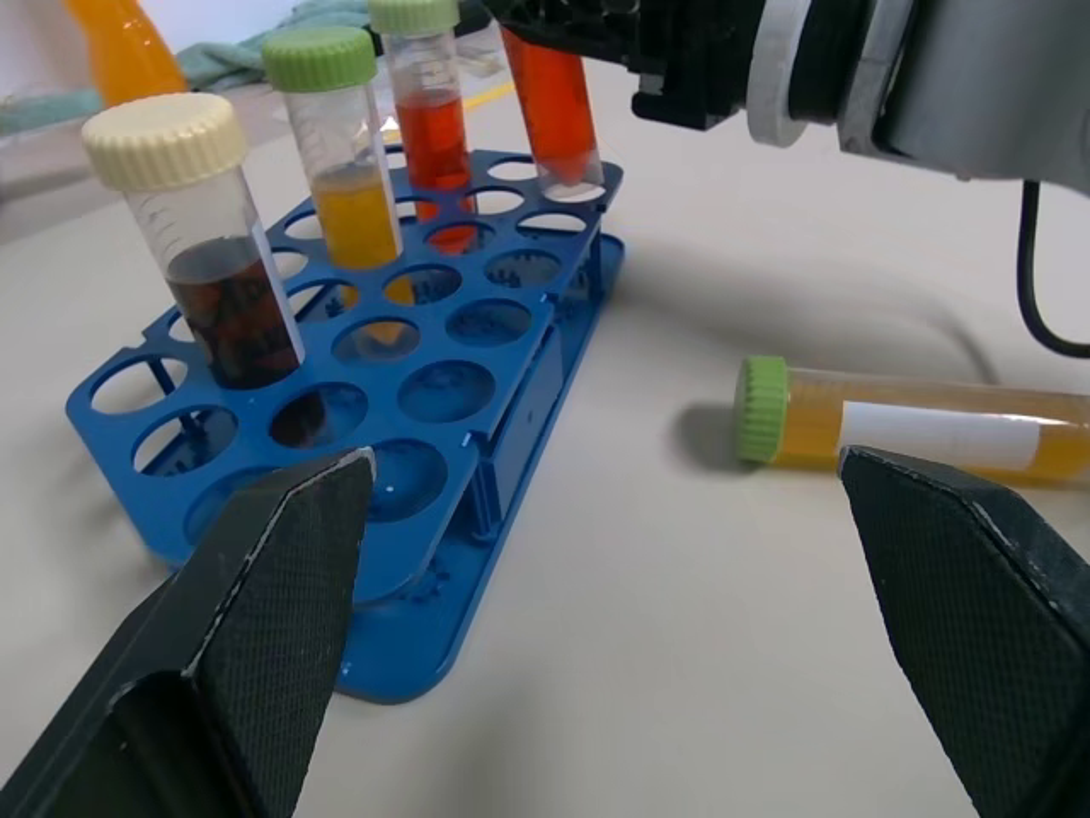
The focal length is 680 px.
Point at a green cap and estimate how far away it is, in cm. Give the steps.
Location: (331, 58)
Endpoints: (263, 59), (373, 59)
Size in pixels = 373 - 263 = 110 px
True size ~ 3.3 cm
Depth = focal length * true size / size in pixels = 680 * 3.3 / 110 = 20.4 cm
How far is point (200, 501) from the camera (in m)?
0.17
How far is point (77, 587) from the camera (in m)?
0.21
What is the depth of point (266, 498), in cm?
7.3
